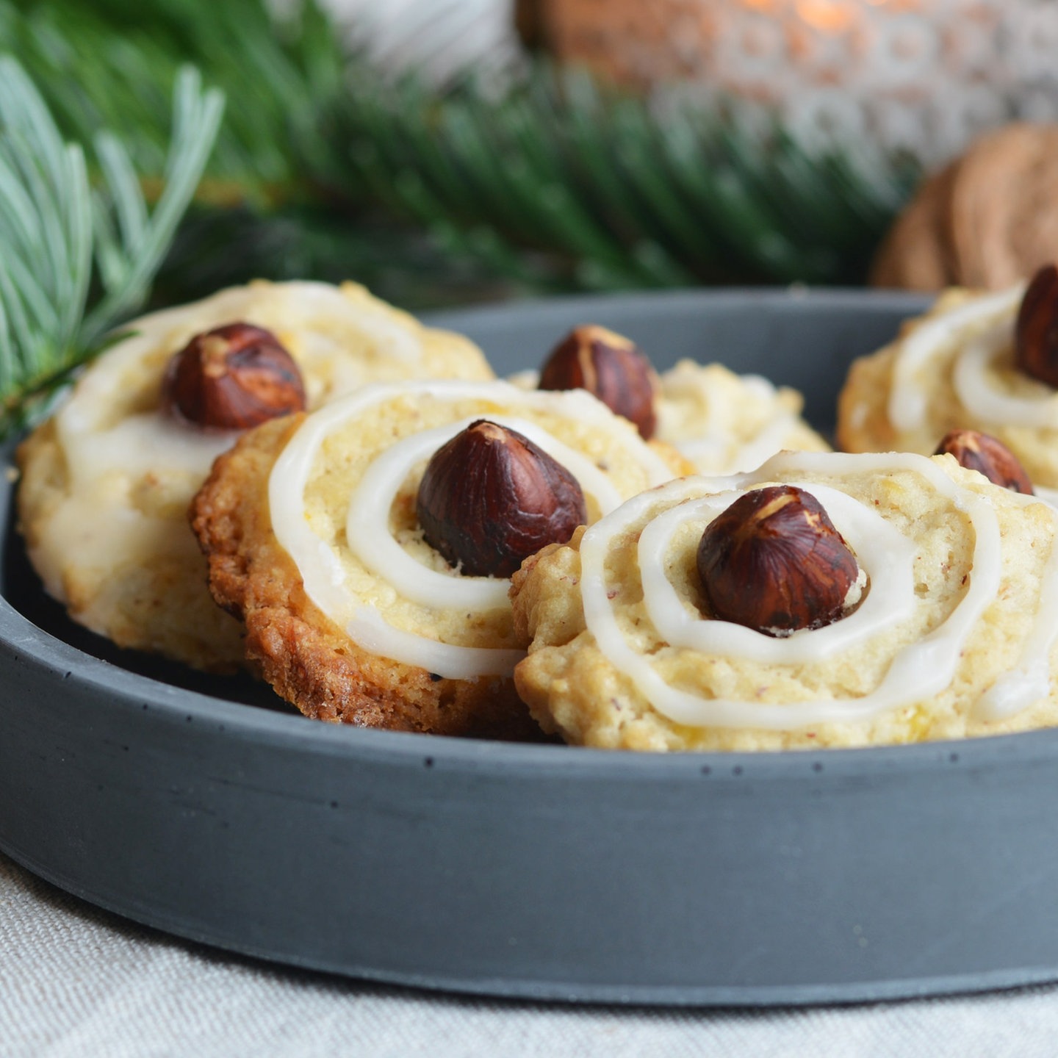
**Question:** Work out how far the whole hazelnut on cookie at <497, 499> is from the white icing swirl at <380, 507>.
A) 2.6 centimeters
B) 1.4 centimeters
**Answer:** B

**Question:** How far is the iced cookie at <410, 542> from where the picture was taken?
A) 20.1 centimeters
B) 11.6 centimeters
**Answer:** A

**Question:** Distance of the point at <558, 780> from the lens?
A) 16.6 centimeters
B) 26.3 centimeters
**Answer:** A

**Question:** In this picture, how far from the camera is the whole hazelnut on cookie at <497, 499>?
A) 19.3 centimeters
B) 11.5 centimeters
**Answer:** A

